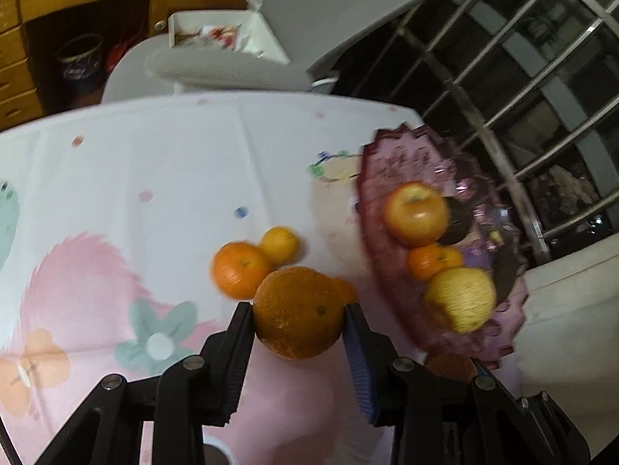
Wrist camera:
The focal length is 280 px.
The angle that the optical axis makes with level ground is 58 degrees.
